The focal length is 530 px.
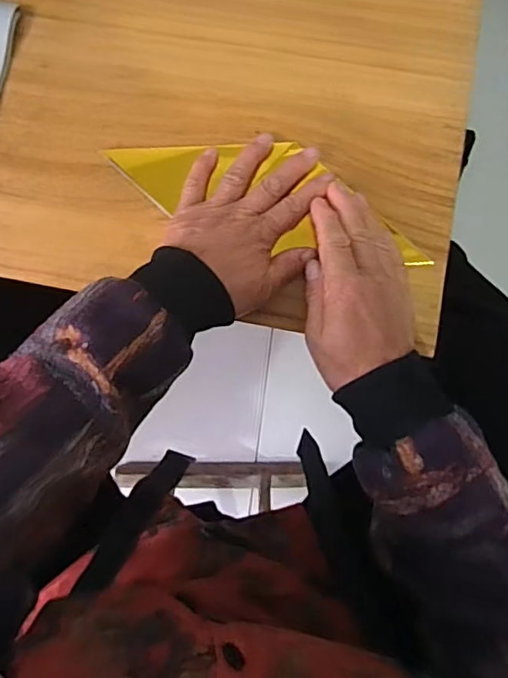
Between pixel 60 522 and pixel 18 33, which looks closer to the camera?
pixel 60 522

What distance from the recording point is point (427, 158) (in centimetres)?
40.1

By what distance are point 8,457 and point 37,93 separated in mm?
285

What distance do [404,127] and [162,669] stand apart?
1.211ft

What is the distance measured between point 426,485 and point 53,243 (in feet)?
1.007

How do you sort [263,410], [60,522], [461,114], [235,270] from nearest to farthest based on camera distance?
[60,522] → [235,270] → [461,114] → [263,410]

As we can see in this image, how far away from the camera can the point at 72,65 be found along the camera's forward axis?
0.395 metres

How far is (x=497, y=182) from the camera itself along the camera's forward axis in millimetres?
807

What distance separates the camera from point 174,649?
26.8 cm

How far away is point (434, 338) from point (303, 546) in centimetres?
19.8

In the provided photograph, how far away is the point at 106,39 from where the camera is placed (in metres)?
0.394

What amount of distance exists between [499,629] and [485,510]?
2.24 inches

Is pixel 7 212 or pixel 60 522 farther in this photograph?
pixel 7 212

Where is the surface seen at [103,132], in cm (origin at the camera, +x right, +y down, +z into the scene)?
(-12.2, -16.9, 40.1)

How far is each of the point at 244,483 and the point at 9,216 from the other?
571mm

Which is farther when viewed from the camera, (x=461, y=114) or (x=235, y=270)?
(x=461, y=114)

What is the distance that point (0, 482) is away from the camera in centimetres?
28.1

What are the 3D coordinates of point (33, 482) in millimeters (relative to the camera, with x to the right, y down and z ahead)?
(-115, 69, 292)

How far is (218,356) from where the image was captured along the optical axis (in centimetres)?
85.4

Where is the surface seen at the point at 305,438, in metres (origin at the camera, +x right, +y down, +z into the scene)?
(0.051, 0.091, 0.576)

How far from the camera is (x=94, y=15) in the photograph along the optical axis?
0.393m

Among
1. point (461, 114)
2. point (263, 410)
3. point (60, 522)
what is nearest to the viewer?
point (60, 522)

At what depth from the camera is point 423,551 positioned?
36.1 cm
